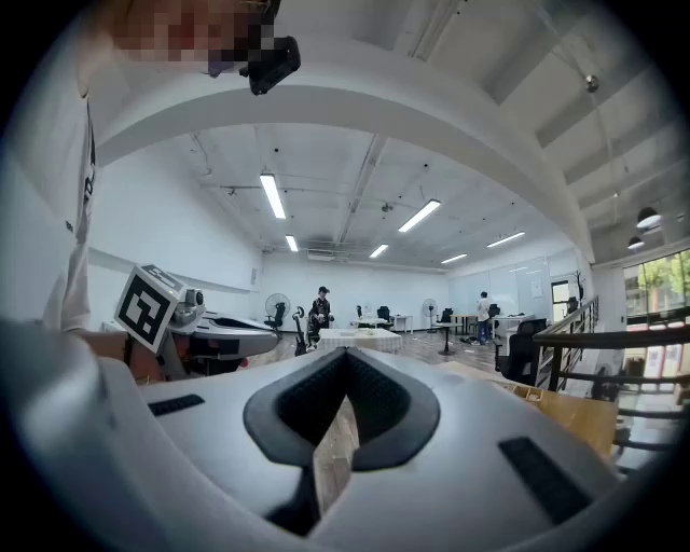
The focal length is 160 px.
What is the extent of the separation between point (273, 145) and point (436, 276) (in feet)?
25.899

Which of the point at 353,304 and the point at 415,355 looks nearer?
the point at 415,355

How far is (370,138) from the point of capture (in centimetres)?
209.0

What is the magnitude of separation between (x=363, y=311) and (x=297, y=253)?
3652 mm

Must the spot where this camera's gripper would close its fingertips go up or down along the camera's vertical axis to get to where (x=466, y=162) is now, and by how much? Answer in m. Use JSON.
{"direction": "up", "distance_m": 0.833}

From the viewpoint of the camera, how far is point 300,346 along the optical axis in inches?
97.05

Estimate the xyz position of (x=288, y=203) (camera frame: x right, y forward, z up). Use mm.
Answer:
(-1463, 3742, 1703)

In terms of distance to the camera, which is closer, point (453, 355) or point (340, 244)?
point (453, 355)

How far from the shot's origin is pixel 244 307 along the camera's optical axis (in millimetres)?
5070

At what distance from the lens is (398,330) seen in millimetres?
6674

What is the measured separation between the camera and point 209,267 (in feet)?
10.322

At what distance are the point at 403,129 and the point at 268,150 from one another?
2.491 metres

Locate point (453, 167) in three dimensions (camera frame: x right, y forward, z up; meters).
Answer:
(2.174, 2.658, 2.138)

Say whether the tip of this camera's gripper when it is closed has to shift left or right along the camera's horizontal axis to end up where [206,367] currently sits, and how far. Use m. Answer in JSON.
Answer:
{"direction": "left", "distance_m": 0.195}

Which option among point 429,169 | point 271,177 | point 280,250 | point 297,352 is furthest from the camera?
point 280,250

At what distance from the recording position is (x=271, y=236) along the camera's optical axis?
550.2 cm

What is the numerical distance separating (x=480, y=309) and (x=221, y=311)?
7718 millimetres

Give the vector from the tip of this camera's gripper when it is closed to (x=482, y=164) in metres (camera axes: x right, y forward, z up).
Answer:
(0.992, 0.745, 0.836)

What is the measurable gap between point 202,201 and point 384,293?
6.750m

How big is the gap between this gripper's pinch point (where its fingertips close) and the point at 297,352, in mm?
2796

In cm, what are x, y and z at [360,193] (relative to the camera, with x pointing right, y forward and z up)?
(29.5, 340.5, 173.8)

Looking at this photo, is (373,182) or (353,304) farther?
(353,304)

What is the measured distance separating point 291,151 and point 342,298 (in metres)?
5.295

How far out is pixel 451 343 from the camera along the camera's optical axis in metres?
4.600

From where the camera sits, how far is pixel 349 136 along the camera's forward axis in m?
2.060

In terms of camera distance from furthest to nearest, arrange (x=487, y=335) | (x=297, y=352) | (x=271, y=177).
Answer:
(x=487, y=335)
(x=297, y=352)
(x=271, y=177)

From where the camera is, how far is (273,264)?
6362mm
